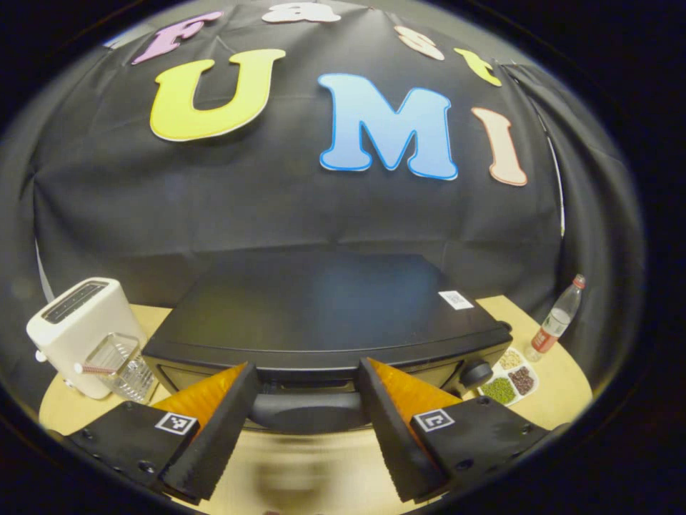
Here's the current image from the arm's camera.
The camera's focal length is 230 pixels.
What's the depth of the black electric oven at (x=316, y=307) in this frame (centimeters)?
21.3 cm
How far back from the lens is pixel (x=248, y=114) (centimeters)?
34.7 cm
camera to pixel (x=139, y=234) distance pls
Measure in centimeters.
36.1 cm
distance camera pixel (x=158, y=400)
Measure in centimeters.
19.8 cm
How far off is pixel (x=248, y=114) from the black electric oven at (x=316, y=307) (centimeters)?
43.5 cm
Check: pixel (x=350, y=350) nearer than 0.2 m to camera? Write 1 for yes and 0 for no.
1
